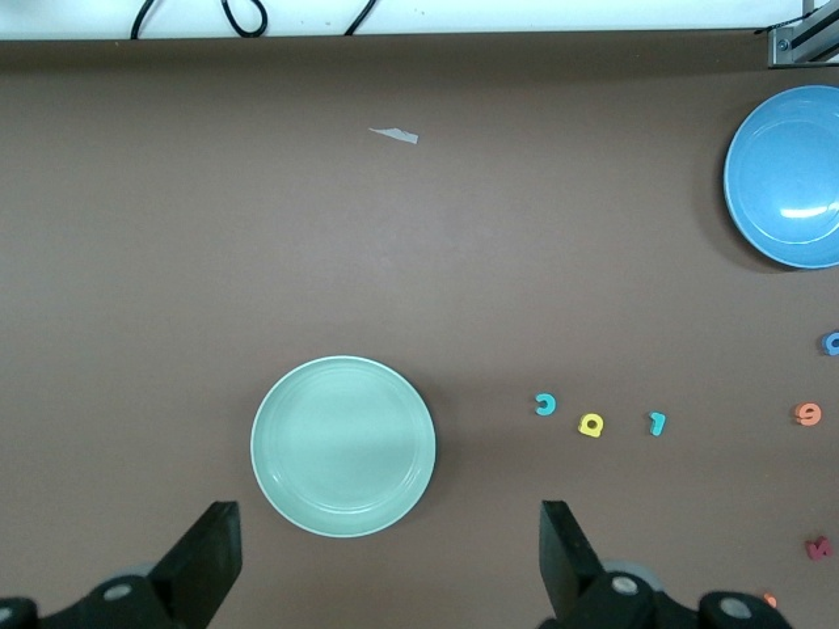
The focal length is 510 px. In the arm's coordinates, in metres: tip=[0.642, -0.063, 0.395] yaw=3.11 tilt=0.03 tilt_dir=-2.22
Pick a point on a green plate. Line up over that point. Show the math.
Green plate: pixel (342, 438)
Where the gripper would land: (409, 352)
Error right in the picture ≈ -0.075 m
Error up in the picture ≈ -0.093 m
Picture right, in the arm's axes = (cos(yaw), sin(yaw)) = (cos(3.11), sin(3.11)) = (-1.000, 0.032)
Picture up, in the arm's axes = (-sin(yaw), cos(yaw)) = (-0.032, -1.000)
Move = error right × picture right + error up × picture up = -0.075 × (-1.000, 0.032) + (-0.093) × (-0.032, -1.000) = (0.078, 0.091) m
New position = tip + move = (0.642, -0.063) + (0.078, 0.091) = (0.720, 0.028) m
Length of the move = √(0.078² + 0.091²) = 0.120 m
Lined up before the move (within 0.02 m)? 0.120 ≥ 0.02, so no
